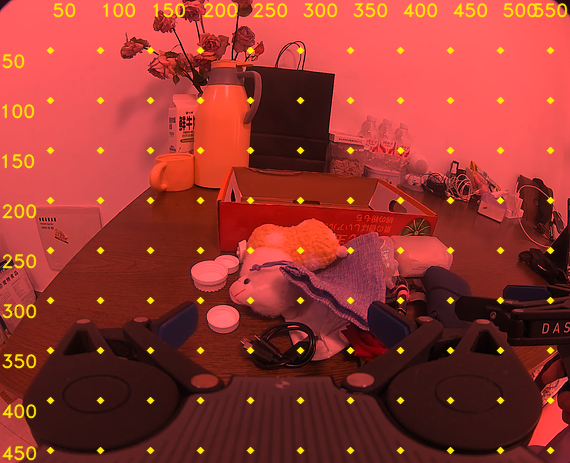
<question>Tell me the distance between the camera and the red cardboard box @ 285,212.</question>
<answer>Approximately 13.0 in</answer>
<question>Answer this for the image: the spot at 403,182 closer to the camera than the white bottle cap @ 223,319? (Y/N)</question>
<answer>N</answer>
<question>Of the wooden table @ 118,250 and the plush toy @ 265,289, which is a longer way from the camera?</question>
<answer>The wooden table</answer>
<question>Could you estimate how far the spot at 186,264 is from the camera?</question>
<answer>Approximately 12.5 in</answer>
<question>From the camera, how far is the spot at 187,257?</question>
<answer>Approximately 13.1 in</answer>
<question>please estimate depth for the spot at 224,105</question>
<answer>Approximately 21.0 in</answer>
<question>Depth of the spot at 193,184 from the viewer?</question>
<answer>Approximately 24.7 in</answer>
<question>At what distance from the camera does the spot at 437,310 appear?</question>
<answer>Approximately 8.9 in</answer>
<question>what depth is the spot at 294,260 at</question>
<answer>Approximately 10.8 in</answer>
